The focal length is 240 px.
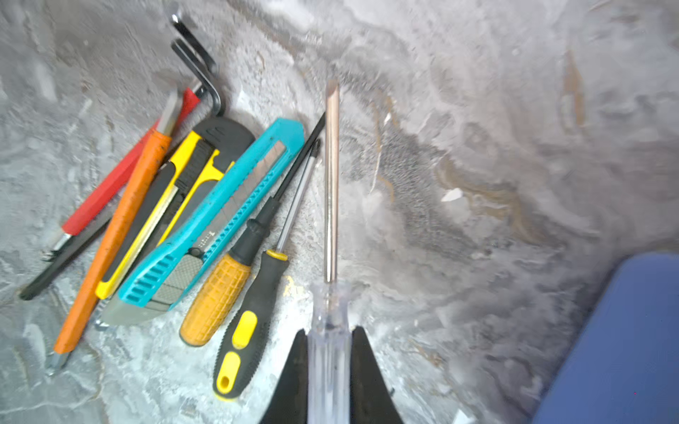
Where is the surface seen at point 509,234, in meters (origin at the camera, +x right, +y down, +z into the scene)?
(0.116, 0.015, 0.147)

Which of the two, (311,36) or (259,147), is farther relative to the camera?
(311,36)

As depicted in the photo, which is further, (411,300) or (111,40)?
(111,40)

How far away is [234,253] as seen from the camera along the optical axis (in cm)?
14.7

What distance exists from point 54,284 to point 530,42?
36.5cm

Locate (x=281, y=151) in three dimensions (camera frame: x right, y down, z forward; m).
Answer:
(-0.027, -0.035, 0.155)

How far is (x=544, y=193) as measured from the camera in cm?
14.6

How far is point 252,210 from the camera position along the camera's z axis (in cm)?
15.8

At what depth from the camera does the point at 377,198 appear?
156mm

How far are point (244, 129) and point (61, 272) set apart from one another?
0.17 meters

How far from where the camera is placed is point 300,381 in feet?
0.20

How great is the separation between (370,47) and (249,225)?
0.450ft

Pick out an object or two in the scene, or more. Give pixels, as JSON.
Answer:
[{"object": "clear screwdriver", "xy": [331, 220]}]

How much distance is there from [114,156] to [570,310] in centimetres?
31.9

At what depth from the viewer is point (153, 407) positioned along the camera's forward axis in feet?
0.54

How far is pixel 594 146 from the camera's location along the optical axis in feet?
0.47

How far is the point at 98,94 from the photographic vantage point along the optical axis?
178 mm
